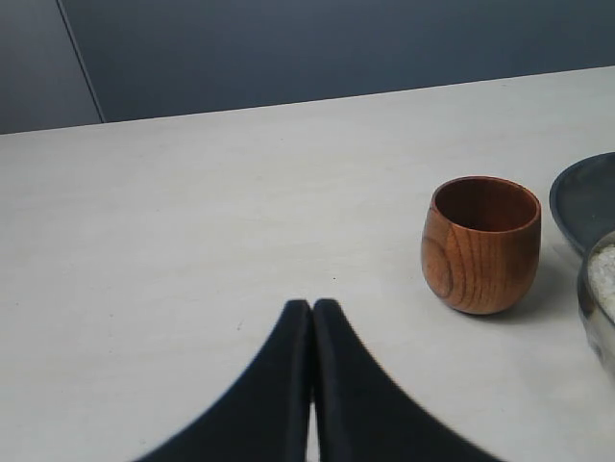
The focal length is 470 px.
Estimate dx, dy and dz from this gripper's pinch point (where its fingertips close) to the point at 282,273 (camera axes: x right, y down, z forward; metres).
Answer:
(-0.021, 0.020, 0.265)

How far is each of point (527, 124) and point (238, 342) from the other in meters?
0.43

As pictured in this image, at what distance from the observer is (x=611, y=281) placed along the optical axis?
10.46 inches

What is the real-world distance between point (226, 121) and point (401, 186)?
0.930 feet

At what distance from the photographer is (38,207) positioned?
50.3cm

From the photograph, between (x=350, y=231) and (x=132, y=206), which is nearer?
(x=350, y=231)

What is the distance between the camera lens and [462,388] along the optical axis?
288 mm

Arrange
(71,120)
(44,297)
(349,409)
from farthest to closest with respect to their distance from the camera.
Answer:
1. (71,120)
2. (44,297)
3. (349,409)

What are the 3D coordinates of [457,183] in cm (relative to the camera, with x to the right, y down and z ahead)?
(10.6, -1.8, 33.1)

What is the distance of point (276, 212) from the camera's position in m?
0.46

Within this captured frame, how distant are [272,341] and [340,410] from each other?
0.03 metres

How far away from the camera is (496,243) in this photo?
281mm

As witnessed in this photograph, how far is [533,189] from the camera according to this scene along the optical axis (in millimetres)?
450

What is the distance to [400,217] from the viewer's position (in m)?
0.43

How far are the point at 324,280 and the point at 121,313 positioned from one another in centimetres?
15.8

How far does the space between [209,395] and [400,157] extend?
1.073 ft

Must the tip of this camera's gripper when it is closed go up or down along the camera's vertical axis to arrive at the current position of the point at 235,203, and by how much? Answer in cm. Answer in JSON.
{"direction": "up", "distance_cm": 3.8}

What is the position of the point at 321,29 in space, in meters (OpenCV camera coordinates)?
(0.029, -0.338, 0.892)

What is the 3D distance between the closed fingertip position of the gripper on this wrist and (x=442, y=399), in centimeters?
19.9

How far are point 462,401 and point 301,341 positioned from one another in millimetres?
227

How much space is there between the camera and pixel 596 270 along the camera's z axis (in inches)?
10.74

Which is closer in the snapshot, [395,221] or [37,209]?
[395,221]

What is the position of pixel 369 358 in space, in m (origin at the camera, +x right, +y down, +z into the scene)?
(0.012, 0.028, 0.088)

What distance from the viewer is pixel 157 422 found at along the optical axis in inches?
11.34

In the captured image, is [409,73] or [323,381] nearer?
[323,381]

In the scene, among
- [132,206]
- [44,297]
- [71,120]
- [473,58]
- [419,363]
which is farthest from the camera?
[71,120]

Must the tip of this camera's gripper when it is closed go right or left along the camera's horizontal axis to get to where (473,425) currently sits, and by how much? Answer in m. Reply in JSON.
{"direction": "right", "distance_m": 0.093}
